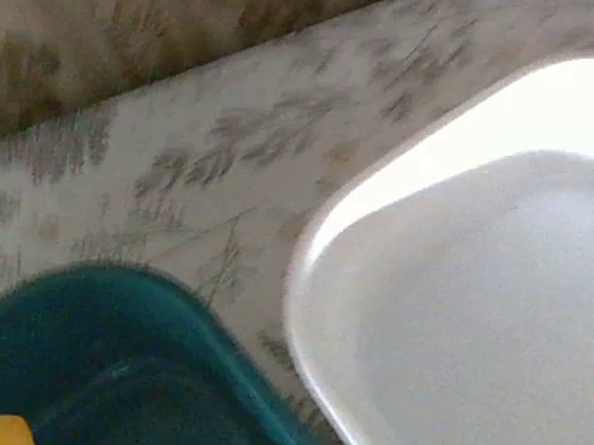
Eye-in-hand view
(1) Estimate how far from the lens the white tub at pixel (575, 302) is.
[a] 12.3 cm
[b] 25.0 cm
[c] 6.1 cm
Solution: b
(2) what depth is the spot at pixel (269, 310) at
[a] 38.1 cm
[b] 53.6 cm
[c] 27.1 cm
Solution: c
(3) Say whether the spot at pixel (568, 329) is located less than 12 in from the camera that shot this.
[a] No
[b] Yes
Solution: b
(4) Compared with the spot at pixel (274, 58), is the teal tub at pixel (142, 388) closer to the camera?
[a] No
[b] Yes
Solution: b
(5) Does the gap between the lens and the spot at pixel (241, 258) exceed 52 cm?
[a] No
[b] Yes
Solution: a
